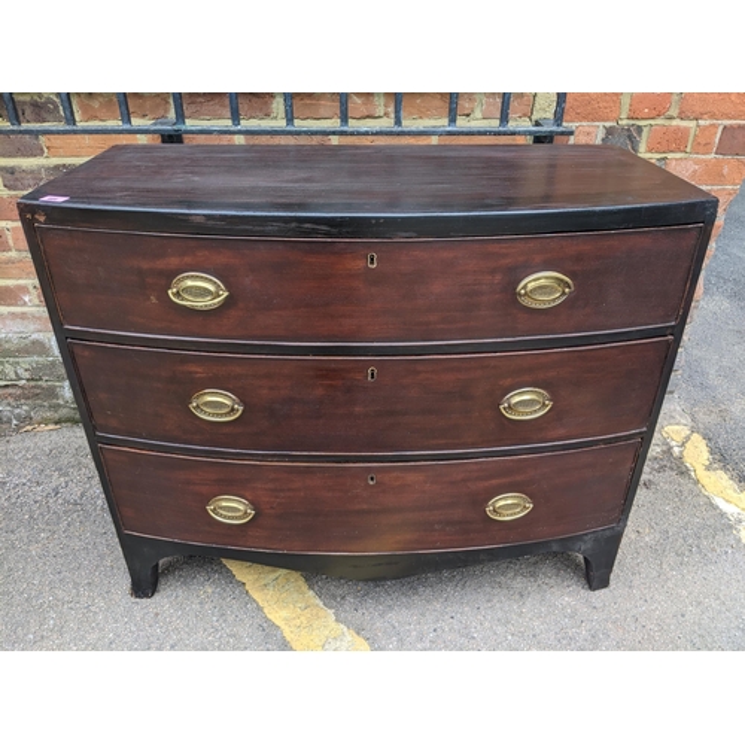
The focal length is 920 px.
Prompt: Depth reading at the top drawer near (368, 283)? Answer in a sentence.
Response: The distance from the camera to the top drawer near (368, 283) is 1.45 meters.

Prompt: Tell me the distance between the camera and the bottom drawer near (370, 498). Answer in a sentence.
Response: The range from the camera to the bottom drawer near (370, 498) is 1.66 meters.

Prompt: How far into the scene is the mahogany chest of drawers, counting from the camera? Answer in a sentence.
Response: The distance between the lens and the mahogany chest of drawers is 1.50 meters.

